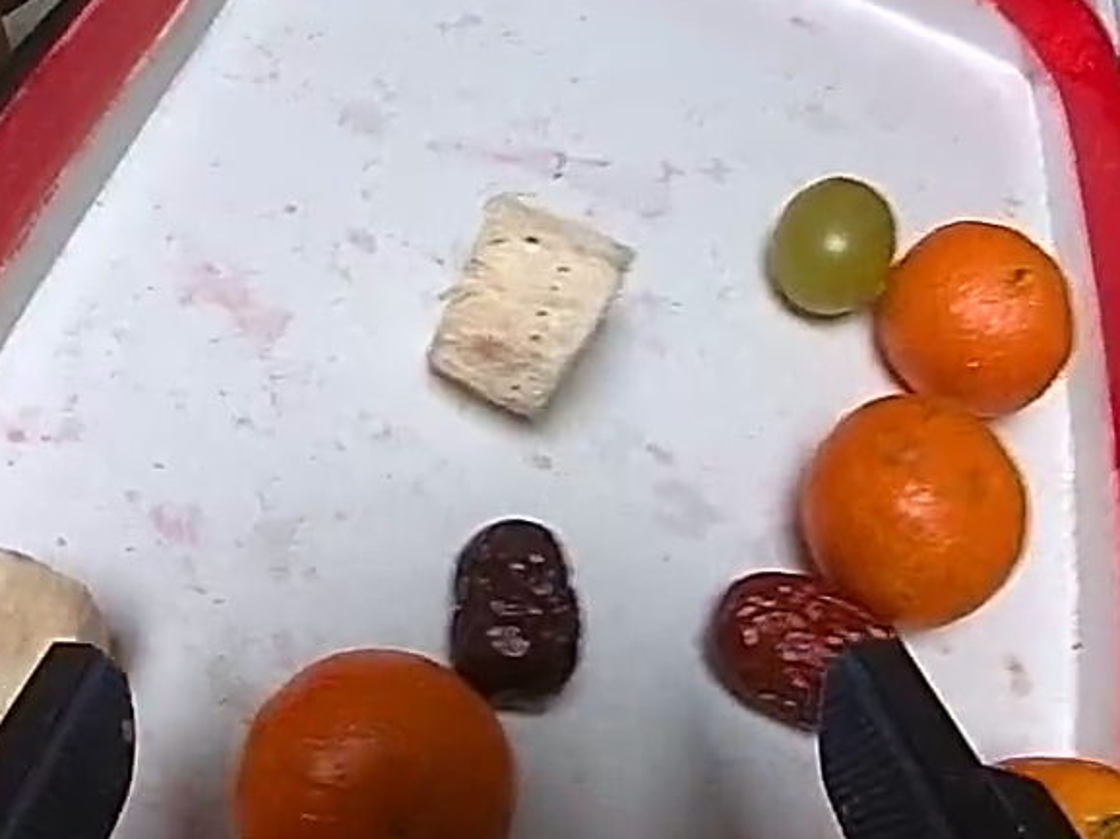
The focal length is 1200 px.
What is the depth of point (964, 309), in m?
0.196
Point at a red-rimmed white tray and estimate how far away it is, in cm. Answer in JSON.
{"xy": [140, 347], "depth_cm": 19.1}
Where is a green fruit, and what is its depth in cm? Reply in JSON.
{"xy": [840, 235], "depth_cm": 20.8}
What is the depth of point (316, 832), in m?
0.127
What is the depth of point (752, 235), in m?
0.230
